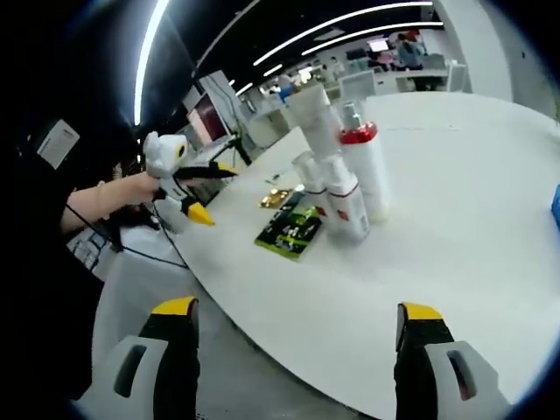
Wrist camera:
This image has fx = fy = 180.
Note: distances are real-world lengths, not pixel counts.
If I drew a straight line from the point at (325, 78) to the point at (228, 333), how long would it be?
197.8 inches
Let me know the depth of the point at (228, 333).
8.6 inches
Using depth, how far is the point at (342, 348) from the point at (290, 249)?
6.5 inches
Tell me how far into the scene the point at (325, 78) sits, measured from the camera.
140.8 inches
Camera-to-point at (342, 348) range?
5.7 inches
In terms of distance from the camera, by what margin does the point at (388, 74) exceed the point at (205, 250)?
50.6 inches
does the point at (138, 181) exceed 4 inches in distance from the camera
yep
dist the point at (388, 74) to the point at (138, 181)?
112.6 inches
